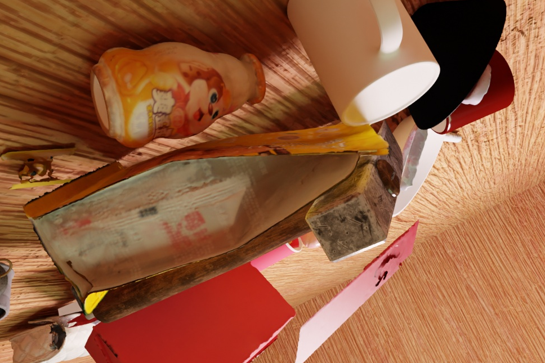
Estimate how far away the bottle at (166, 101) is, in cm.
34.2
